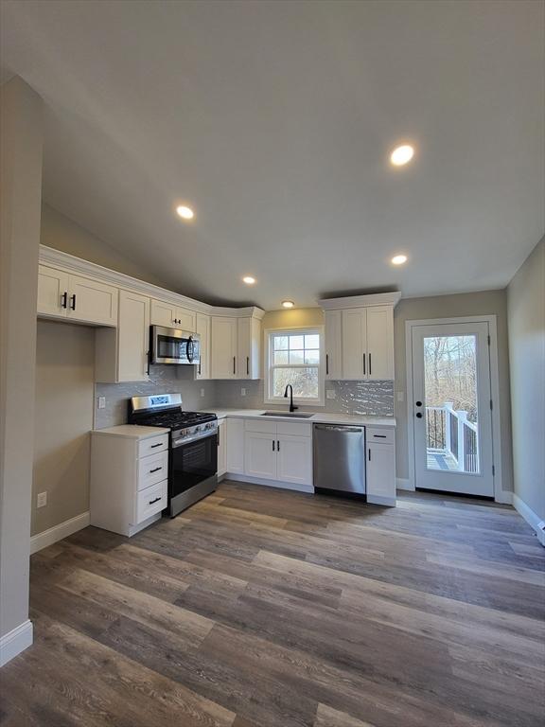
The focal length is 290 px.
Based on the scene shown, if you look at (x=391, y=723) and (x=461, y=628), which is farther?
(x=461, y=628)

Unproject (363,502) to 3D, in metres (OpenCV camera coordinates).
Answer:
(1.07, 1.63, 3.36)

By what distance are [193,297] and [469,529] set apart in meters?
4.32

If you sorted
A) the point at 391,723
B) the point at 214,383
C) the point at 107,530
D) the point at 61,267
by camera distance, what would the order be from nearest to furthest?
the point at 391,723 → the point at 61,267 → the point at 107,530 → the point at 214,383

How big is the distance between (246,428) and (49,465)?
2097mm

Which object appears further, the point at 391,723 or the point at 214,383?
the point at 214,383

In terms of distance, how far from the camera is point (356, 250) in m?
2.92

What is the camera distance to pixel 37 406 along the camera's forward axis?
2396mm

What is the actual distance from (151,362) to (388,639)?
297cm

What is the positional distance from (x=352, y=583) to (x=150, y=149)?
11.2ft

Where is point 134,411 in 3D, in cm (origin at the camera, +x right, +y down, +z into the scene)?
(-152, 53, 316)

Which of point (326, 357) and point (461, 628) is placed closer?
point (461, 628)

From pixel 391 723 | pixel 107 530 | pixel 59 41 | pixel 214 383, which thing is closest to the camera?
pixel 391 723

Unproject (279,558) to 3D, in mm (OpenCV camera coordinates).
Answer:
(57, 1571, 2314)

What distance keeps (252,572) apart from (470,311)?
3672 mm

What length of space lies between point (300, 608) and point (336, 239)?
2.97 metres

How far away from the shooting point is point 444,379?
11.8 ft

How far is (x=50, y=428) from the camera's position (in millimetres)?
2494

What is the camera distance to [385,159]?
1.93 m

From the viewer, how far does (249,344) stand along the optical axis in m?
4.25

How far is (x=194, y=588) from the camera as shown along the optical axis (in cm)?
198

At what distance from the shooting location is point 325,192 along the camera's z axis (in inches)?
89.0

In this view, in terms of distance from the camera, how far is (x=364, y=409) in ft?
12.9
